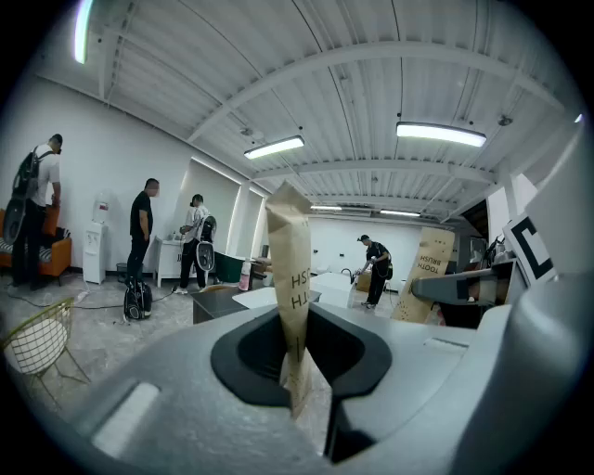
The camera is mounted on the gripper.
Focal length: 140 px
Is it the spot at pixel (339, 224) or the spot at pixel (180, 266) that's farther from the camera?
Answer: spot at pixel (339, 224)
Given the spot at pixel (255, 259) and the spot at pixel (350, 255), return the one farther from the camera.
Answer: spot at pixel (350, 255)
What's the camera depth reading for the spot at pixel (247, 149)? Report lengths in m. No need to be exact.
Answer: 2.7
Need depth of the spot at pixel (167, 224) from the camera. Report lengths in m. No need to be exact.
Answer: 2.2
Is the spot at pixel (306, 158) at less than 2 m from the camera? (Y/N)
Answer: N.
